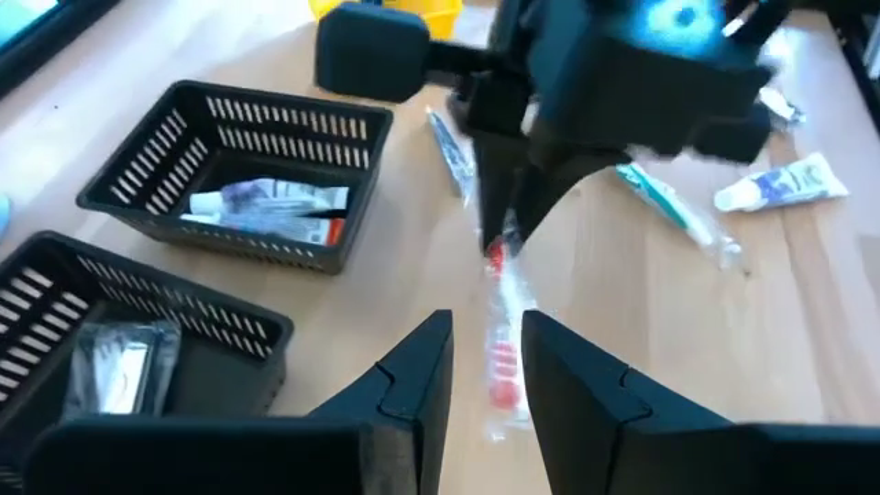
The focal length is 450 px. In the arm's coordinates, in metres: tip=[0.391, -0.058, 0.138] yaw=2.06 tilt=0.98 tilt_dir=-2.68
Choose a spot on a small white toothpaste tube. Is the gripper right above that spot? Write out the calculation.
Small white toothpaste tube: pixel (802, 183)
Spot straight below the gripper: (452, 454)
Gap right in the image ≈ 0.247 m
Gap up in the image ≈ 0.174 m
Image right, in the arm's axes = (cos(yaw), sin(yaw)) = (cos(2.06), sin(2.06)) = (-0.470, 0.883)
Image up, in the arm's axes = (-sin(yaw), cos(yaw)) = (-0.883, -0.470)
Move = gap right × image right + gap up × image up = 0.247 × (-0.470, 0.883) + 0.174 × (-0.883, -0.470) = (-0.270, 0.136) m
Target = tip + move = (0.391, -0.058) + (-0.270, 0.136) = (0.121, 0.078) m
Length of the move = √((-0.270)² + 0.136²) = 0.302 m
Lined up (within 0.02 m)? 0.302 ≥ 0.02, so no
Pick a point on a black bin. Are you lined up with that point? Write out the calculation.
Black bin: pixel (222, 135)
Spot straight below the gripper: (452, 454)
Gap right in the image ≈ -0.169 m
Gap up in the image ≈ 0.210 m
Image right, in the arm's axes = (cos(yaw), sin(yaw)) = (cos(2.06), sin(2.06)) = (-0.470, 0.883)
Image up, in the arm's axes = (-sin(yaw), cos(yaw)) = (-0.883, -0.470)
Move = gap right × image right + gap up × image up = -0.169 × (-0.470, 0.883) + 0.210 × (-0.883, -0.470) = (-0.106, -0.248) m
Target = tip + move = (0.391, -0.058) + (-0.106, -0.248) = (0.285, -0.306) m
Length of the move = √((-0.106)² + (-0.248)²) = 0.270 m
Lined up (within 0.02 m)? 0.270 ≥ 0.02, so no
